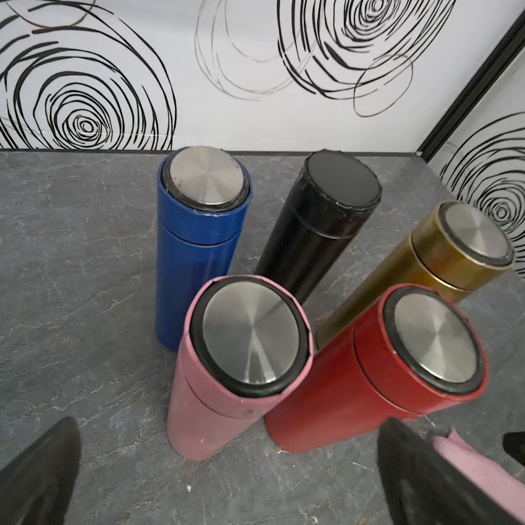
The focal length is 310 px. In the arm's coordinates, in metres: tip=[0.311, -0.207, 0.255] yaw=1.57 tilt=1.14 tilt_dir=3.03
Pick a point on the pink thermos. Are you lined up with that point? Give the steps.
Pink thermos: at (211, 404)
Going straight down, the gripper lands at: (169, 481)
Error right in the picture: about 0.004 m
Error up in the picture: about 0.019 m
Picture right, in the arm's axes = (cos(yaw), sin(yaw)) = (cos(1.57), sin(1.57)) = (0.001, 1.000)
Picture up, in the arm's axes = (-sin(yaw), cos(yaw)) = (-1.000, 0.001)
Move = error right * picture right + error up * picture up = 0.004 * (0.001, 1.000) + 0.019 * (-1.000, 0.001) = (-0.019, 0.004) m
New position = tip + move = (0.311, -0.207) + (-0.019, 0.004) = (0.292, -0.203) m
Length of the move = sqrt((-0.019)^2 + 0.004^2) = 0.019 m
Lined up (within 0.02 m)? 0.019 < 0.02, so yes
